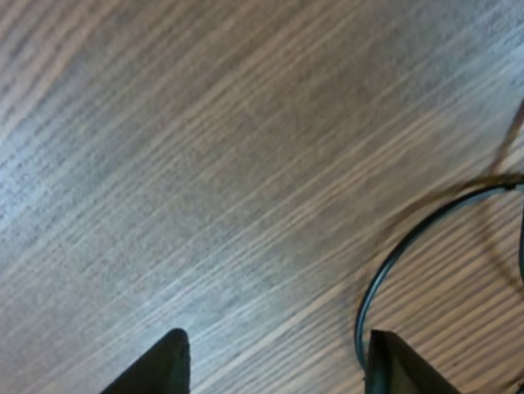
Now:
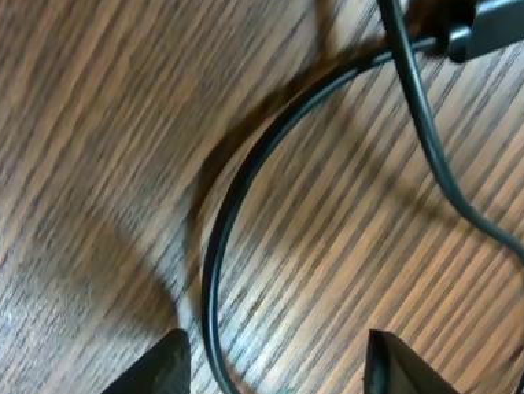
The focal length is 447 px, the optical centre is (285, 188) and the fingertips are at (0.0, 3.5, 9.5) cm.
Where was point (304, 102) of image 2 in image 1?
[470, 195]
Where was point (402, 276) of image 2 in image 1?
[466, 304]
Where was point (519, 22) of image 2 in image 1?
out of view
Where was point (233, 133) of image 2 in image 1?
[427, 199]
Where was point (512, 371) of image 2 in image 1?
[506, 392]
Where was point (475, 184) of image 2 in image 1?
out of view
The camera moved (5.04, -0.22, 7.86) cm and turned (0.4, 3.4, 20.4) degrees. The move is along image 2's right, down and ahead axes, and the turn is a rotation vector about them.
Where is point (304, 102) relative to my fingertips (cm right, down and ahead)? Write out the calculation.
In image 1: (470, 195)
Lens distortion: small
With the camera's turn undone = (470, 195) rotated by (-0.4, -3.4, -20.4) degrees = (432, 139)
Parallax in x = 432 - 304 = 128 px
Pixels from centre = 432 - 285 = 147 px
Depth = (focal length * move right - pixels from centre * move ahead) / parallax = (447 * 5.04 - 147 * 7.86) / 128 = (2252.88 - 1155.42) / 128 = 1097.46 / 128 = 8.6 cm
Right of the camera = (x - centre x) * depth / focal length = (304 - 285) * 8.6 / 447 = 0.4 cm
Down from the camera = (y - centre y) * depth / focal length = (102 - 188) * 8.6 / 447 = -1.7 cm
Offset = (right, down, depth) - fingertips = (0.4, -1.7, 8.6) - (0.0, 3.5, 9.5) = (0.4, -5.2, -0.9) cm
If I closed now, would that point be between the fingertips? no
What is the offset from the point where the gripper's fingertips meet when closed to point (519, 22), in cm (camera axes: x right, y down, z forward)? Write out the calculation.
In image 1: out of view, so can't triangulate
Depth: about 9.0 cm
Right of the camera = (x - centre x) * depth / focal length = (519 - 285) * 9.0 / 447 = 4.7 cm
Down from the camera = (y - centre y) * depth / focal length = (22 - 188) * 9.0 / 447 = -3.3 cm
Offset = (right, down, depth) - fingertips = (4.7, -3.3, 9.0) - (0.0, 3.5, 9.5) = (4.7, -6.8, -0.5) cm
If I closed now, would that point be between the fingertips? no
